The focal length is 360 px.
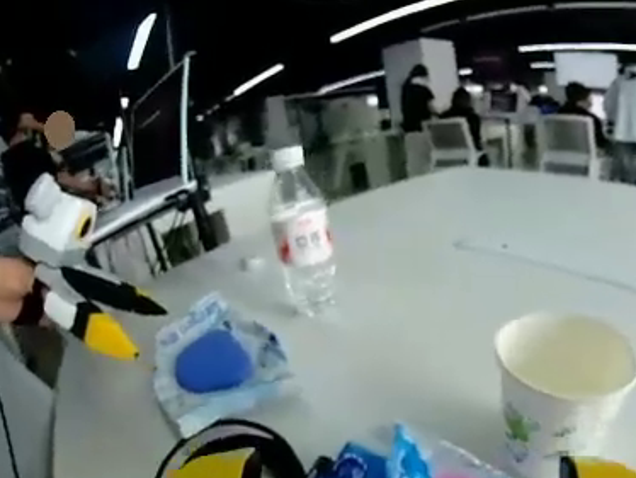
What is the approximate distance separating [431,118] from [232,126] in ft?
9.515

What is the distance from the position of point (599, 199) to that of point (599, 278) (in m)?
0.399

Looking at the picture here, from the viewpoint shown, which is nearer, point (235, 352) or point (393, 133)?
point (235, 352)

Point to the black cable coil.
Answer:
(266,465)

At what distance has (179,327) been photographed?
40.0cm

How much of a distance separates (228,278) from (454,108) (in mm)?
2987

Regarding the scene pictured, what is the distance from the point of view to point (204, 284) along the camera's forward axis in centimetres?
55.8

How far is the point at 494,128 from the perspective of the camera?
3.258 meters

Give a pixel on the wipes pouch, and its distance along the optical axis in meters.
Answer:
(216,371), 0.302 meters

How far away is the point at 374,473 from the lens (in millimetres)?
168

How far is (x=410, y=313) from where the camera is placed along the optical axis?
0.340 meters

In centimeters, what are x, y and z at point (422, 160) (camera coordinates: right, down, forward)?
(97.6, -77.9, 333.1)

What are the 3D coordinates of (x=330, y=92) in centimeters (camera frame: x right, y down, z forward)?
(9.2, -219.2, 509.0)

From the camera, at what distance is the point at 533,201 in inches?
24.41

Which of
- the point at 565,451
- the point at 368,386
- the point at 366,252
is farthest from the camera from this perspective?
the point at 366,252

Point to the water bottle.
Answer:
(300, 235)

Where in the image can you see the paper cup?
[563,386]

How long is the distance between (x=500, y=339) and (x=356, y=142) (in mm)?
4906

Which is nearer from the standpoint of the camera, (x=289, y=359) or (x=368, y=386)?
(x=368, y=386)

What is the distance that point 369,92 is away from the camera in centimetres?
513.5

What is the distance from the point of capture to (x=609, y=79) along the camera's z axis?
211.4 cm
